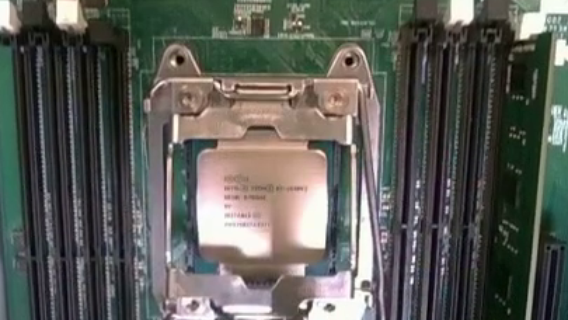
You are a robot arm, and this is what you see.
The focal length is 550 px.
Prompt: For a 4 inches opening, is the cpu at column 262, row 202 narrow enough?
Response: yes

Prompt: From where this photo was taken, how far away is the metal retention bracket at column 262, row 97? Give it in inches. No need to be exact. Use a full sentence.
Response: From the viewpoint of this photo, the metal retention bracket at column 262, row 97 is 7 inches away.

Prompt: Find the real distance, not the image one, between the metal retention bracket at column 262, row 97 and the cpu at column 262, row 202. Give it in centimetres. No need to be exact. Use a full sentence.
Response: Between the metal retention bracket at column 262, row 97 and the cpu at column 262, row 202, the distance is 3 centimetres.

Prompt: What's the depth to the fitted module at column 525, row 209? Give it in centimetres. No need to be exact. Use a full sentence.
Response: The range from the camera to the fitted module at column 525, row 209 is 16 centimetres.

